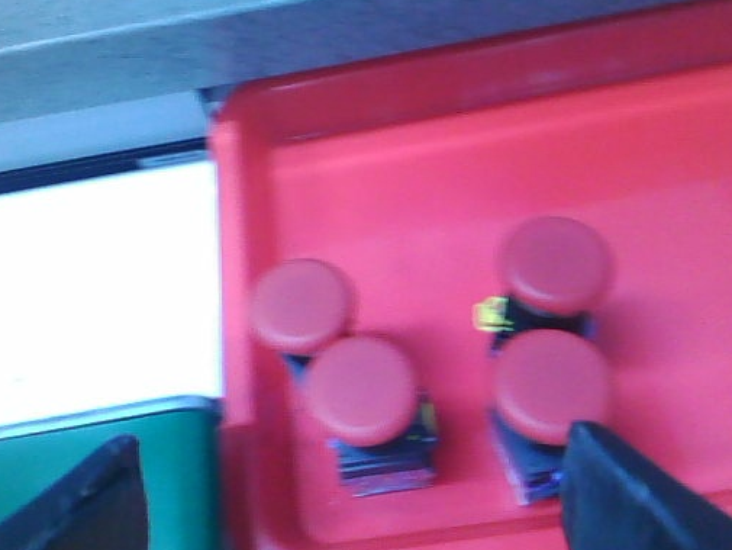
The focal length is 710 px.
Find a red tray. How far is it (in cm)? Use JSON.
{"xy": [660, 126], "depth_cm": 36.6}
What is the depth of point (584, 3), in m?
0.326
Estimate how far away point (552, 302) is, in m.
0.239
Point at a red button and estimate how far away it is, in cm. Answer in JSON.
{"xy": [550, 370], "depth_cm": 22.6}
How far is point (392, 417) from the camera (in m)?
0.226
